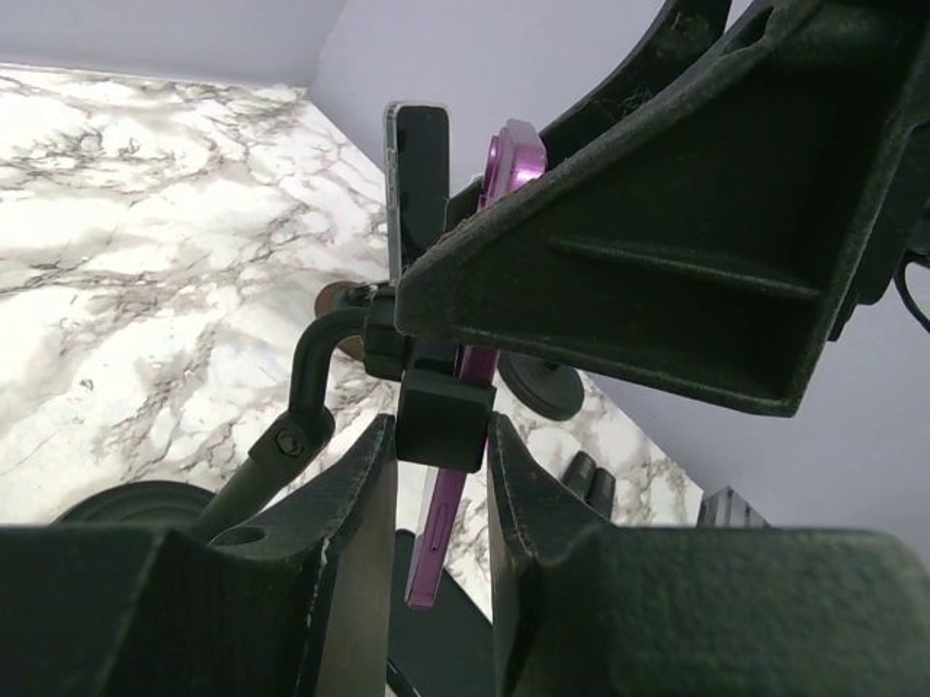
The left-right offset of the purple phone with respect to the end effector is 0.017 m to the right.
